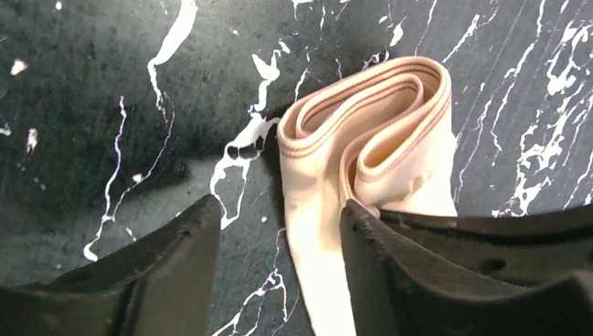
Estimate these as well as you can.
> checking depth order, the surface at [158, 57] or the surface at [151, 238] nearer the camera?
the surface at [151, 238]
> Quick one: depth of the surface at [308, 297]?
around 8.6 in
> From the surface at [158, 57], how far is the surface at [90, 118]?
around 1.2 in
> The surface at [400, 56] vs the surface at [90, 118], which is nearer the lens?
the surface at [90, 118]
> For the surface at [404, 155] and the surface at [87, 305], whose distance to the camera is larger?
the surface at [404, 155]
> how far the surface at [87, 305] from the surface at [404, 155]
around 5.0 in
